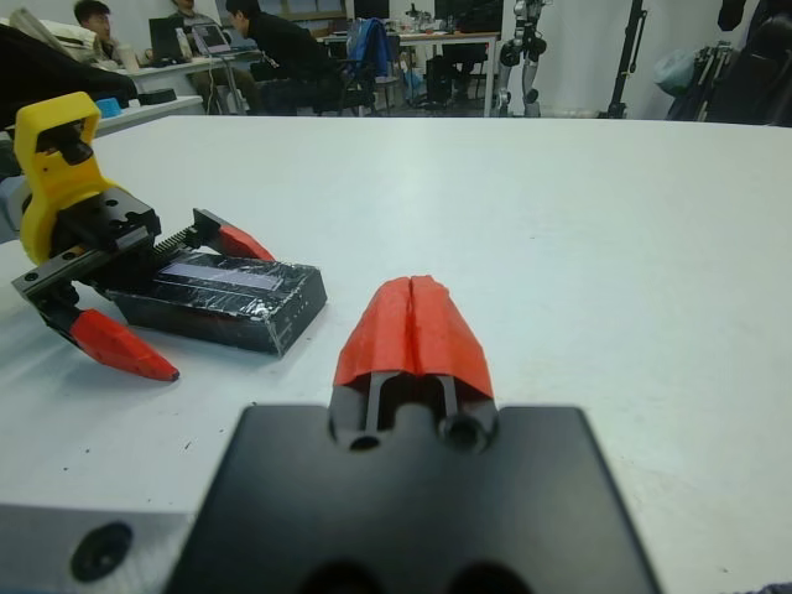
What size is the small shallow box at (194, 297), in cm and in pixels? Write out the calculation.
True size: about 11.4 cm
Opposite edges: (123, 289), (317, 313)
Size in the image = sqrt((317 - 123)^2 + (313 - 289)^2) = 195 px
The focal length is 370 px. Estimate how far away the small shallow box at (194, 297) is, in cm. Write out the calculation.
Distance from the camera = focal length * true size / size in the image = 370 * 11.4 / 195 = 21.6 cm
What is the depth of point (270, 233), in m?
0.333
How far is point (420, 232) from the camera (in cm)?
31.9
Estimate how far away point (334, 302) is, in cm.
24.0
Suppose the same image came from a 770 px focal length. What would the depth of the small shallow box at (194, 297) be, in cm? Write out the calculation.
Distance from the camera = focal length * true size / size in the image = 770 * 11.4 / 195 = 45.0 cm
